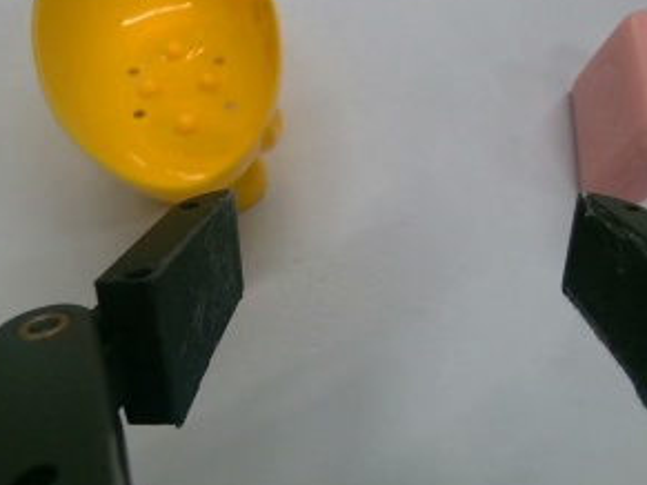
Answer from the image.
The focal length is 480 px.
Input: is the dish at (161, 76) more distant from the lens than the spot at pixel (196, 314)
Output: yes
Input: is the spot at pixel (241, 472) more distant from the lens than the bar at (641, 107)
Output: no
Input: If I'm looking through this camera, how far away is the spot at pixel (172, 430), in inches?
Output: 6.1 in from the camera.
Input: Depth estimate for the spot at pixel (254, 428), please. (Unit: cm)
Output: Its depth is about 15.7 cm.
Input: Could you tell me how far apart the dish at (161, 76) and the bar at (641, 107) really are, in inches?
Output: About 7.1 in apart.
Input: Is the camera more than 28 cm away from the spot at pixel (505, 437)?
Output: no
